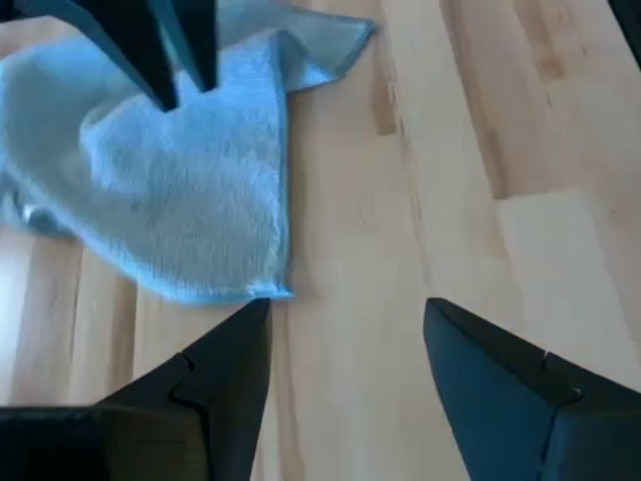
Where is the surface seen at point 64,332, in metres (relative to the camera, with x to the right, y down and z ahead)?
(-0.164, 0.059, 0.273)

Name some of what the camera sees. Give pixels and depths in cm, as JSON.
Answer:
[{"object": "cloth", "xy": [174, 201], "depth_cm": 28.9}]

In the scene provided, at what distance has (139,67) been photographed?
0.644 feet

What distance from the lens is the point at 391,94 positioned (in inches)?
11.05

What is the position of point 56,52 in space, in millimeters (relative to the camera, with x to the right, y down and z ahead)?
(-194, -138, 313)

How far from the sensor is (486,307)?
0.22m

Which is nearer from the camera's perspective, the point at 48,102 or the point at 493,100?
the point at 493,100

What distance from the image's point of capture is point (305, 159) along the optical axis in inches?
10.96

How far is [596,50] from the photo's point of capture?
0.26m

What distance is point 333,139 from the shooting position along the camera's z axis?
10.98 inches

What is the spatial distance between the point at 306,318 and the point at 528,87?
0.19 metres

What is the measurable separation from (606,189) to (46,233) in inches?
14.08

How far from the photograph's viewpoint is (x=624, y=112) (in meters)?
0.24

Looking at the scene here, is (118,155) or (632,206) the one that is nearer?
(632,206)

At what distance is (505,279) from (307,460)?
0.14 metres

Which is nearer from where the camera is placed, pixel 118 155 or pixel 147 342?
pixel 147 342

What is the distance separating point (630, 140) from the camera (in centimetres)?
23.6
